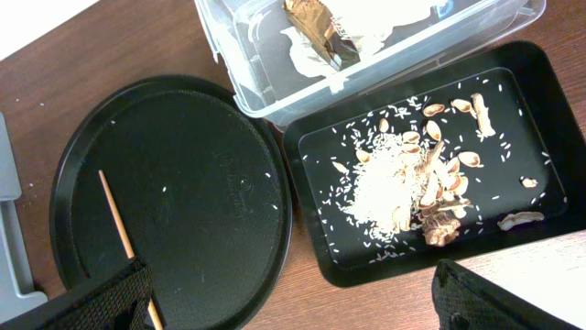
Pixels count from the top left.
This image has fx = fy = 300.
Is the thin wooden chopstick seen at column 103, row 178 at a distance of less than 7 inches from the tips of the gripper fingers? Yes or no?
no

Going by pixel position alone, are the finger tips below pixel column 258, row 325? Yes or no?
no

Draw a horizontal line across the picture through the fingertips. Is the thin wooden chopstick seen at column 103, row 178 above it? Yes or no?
yes

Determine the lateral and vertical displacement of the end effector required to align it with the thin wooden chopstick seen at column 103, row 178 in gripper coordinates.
10.9 inches left and 5.0 inches down

